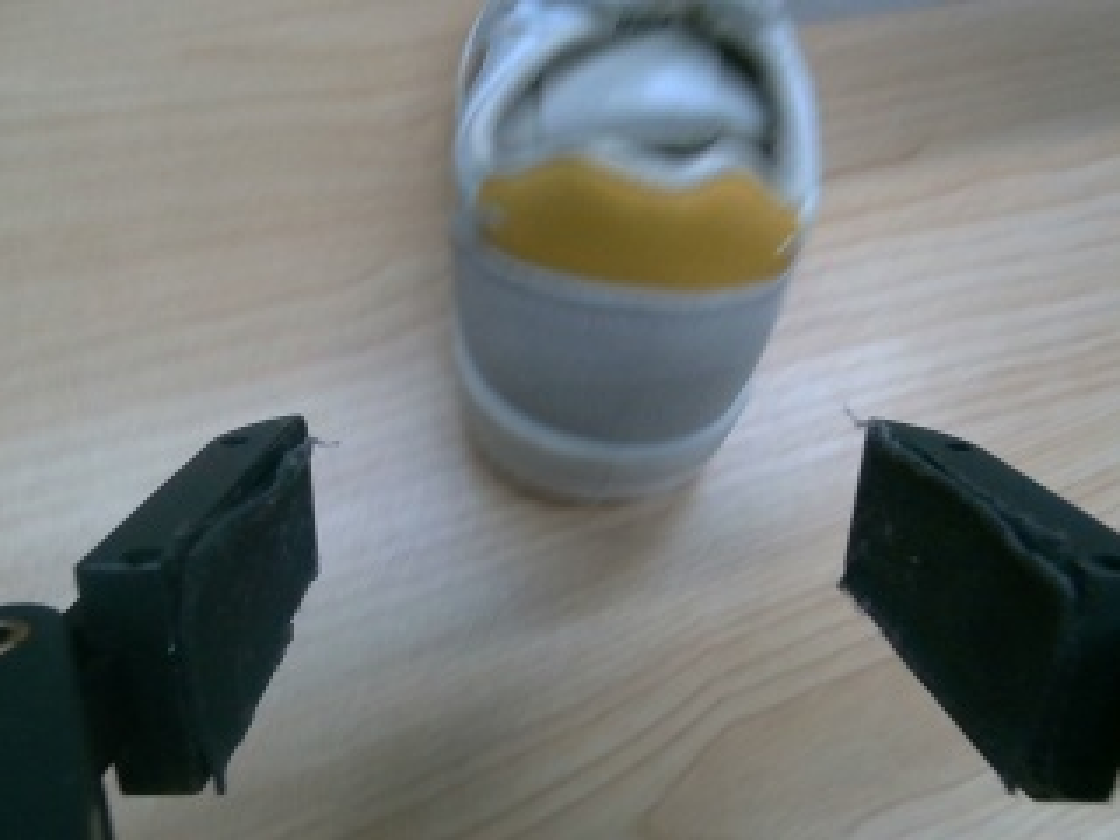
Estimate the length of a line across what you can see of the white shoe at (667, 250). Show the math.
Actual span ≈ 5.2 cm
Endpoints: (456, 250), (796, 250)
Span in the image = 796 − 456 = 340 px
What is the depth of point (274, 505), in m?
0.085
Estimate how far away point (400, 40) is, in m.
0.228
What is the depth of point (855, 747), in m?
0.135
